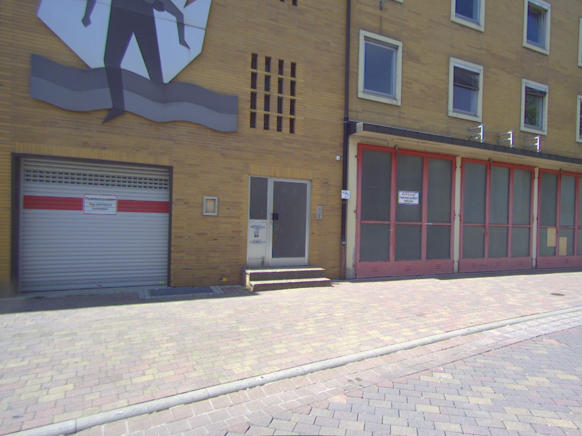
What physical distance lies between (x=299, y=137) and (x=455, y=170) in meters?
5.28

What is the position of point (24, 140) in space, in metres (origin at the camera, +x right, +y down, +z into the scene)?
(-4.75, -1.33, 6.58)

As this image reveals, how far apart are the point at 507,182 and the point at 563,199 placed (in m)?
3.30

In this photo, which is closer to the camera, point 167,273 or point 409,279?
point 167,273

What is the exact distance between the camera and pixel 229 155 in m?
8.02

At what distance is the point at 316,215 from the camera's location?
888cm

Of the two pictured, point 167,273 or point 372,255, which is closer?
point 167,273

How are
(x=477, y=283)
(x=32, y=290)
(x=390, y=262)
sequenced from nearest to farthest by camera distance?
(x=32, y=290) < (x=477, y=283) < (x=390, y=262)

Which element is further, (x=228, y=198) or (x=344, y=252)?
(x=344, y=252)

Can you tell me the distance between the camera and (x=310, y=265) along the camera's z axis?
8.63 m

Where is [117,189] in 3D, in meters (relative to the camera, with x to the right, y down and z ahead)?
(-3.53, -0.56, 7.43)

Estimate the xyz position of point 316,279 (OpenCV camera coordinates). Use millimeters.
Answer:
(577, 1316, 7971)

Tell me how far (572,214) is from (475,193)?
5.36 m

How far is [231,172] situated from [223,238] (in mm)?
1428

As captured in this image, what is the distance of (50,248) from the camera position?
22.9 feet

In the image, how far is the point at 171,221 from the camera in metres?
7.57

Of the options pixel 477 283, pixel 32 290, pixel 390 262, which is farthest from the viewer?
pixel 390 262

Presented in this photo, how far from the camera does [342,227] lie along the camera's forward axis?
8.99 metres

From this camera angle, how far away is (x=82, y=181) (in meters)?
7.20

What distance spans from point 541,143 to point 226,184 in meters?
11.5

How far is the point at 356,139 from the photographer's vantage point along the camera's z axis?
9375 millimetres

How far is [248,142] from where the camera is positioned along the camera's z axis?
8175 millimetres

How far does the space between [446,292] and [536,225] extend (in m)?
7.53
